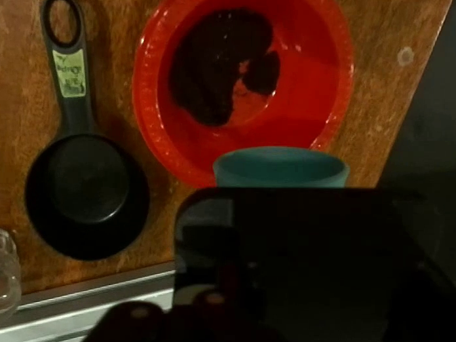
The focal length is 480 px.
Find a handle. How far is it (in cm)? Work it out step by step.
Location: (65, 53)
Edges: (50, 65), (87, 60)
Size in pixels = sqrt((87 - 50)^2 + (65 - 60)^2) = 37 px
Physical size ≈ 2.1 cm
Distance = focal length * physical size / size in pixels = 480 * 2.1 / 37 = 27.2 cm
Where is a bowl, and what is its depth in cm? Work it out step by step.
Location: (290, 116)
Edges: (132, 85), (352, 85)
Size in pixels = 352 - 132 = 220 px
Physical size ≈ 14.6 cm
Distance = focal length * physical size / size in pixels = 480 * 14.6 / 220 = 31.9 cm
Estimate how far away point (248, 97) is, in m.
0.354
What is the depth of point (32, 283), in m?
0.376
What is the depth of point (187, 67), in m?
0.328
